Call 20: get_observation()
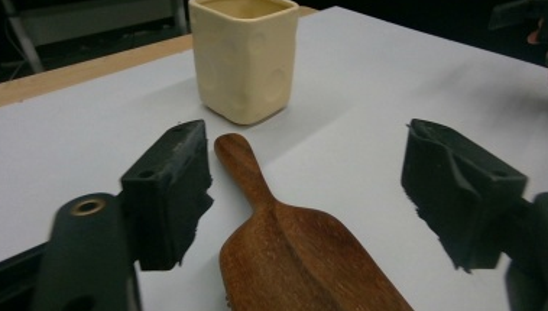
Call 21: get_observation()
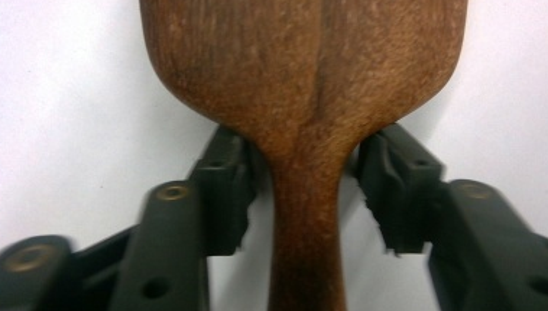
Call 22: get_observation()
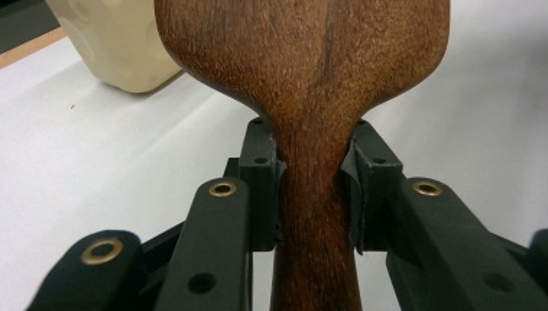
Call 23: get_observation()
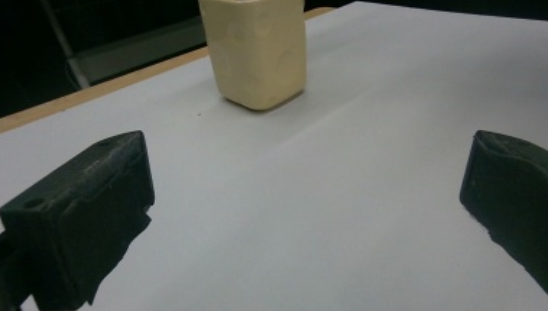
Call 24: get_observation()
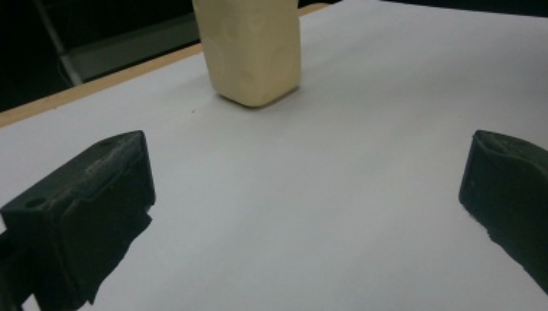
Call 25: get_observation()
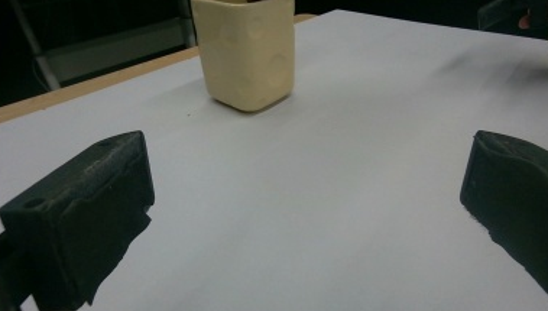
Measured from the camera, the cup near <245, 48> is 28.9 cm away.
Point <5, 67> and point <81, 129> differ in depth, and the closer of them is point <81, 129>.
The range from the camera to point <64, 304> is 6.2 cm.
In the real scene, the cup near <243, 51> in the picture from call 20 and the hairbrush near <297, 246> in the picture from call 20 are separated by 17.3 cm, point to point.
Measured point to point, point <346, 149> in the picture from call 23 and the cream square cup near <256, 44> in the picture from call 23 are 12.3 cm apart.
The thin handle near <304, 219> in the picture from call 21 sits 7.8 cm from the camera.
